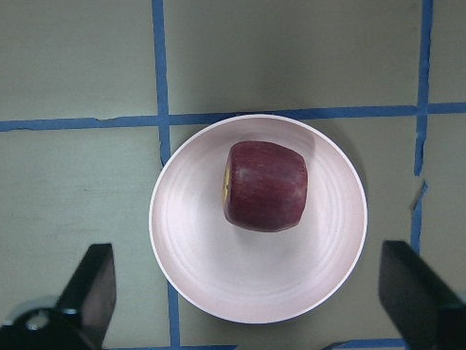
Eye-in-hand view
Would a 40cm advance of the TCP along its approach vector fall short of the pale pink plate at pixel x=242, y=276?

no

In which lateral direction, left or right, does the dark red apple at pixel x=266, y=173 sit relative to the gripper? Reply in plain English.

To center on the dark red apple at pixel x=266, y=173, the arm must translate right.

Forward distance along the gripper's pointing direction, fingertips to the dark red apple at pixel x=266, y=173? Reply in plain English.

Depth-wise, along the approach, the dark red apple at pixel x=266, y=173 lies in front of the fingers by 18.5cm.

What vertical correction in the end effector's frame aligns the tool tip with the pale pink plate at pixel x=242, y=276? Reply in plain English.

The gripper's vertical error to the pale pink plate at pixel x=242, y=276, expressed in its own frame, is 14.1cm down.

